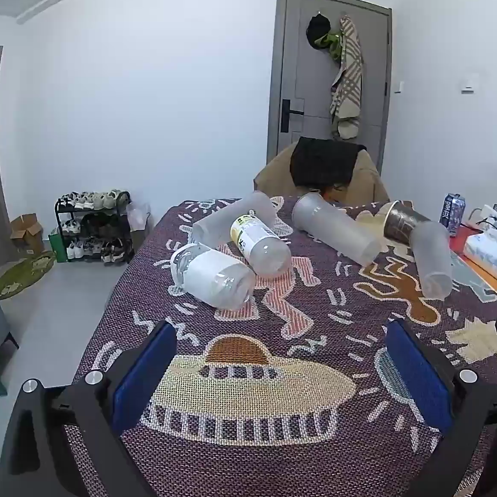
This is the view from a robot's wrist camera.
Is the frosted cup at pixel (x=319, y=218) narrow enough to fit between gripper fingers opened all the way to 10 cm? yes
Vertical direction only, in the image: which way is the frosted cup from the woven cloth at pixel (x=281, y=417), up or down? up
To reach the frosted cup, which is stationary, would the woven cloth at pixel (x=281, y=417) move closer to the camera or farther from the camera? farther
